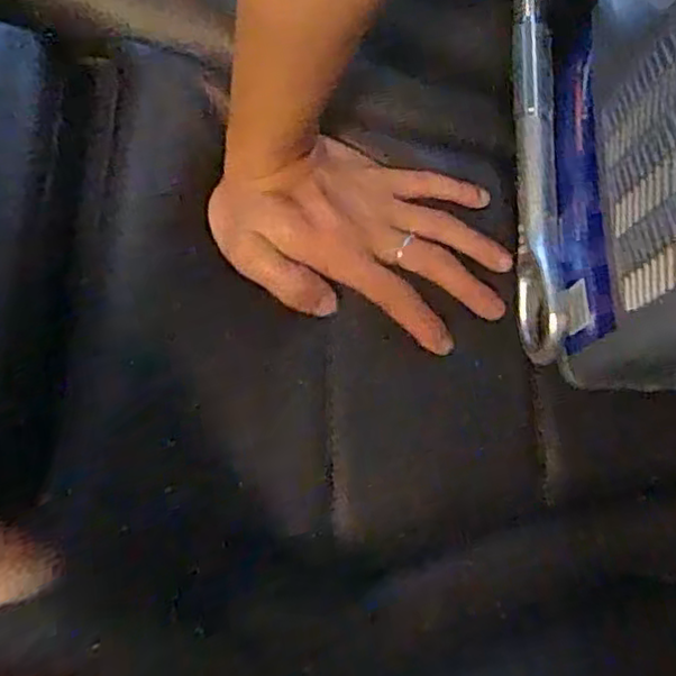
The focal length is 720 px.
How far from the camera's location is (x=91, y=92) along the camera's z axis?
0.422m

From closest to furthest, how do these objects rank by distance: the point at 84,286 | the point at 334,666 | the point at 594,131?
the point at 594,131, the point at 334,666, the point at 84,286

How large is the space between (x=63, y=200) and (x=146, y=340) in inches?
3.52

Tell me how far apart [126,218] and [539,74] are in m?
0.241

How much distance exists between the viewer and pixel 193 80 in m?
0.419

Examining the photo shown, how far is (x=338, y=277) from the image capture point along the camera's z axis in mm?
389

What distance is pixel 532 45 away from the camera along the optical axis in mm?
385

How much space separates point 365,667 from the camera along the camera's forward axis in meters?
0.377

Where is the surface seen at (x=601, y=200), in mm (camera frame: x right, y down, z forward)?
(122, -64, 315)

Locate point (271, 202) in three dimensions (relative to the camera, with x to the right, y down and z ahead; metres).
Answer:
(-0.033, -0.073, 0.383)

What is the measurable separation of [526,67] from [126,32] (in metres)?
0.228

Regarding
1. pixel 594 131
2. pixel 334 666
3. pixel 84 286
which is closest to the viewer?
pixel 594 131

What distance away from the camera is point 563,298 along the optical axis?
0.364 metres

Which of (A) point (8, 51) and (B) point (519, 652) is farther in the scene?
(A) point (8, 51)

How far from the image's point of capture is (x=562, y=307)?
36.4 cm

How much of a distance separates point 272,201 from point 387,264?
68 millimetres

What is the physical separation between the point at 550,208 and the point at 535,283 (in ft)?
0.145

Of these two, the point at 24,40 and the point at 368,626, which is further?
the point at 24,40

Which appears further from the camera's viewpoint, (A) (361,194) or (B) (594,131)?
(A) (361,194)

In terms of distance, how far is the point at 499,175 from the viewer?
0.412 meters

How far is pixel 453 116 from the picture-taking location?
1.397 feet

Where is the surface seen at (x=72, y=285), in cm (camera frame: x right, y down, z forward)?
(-13.1, -3.4, 41.6)

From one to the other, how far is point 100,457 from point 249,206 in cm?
13.4
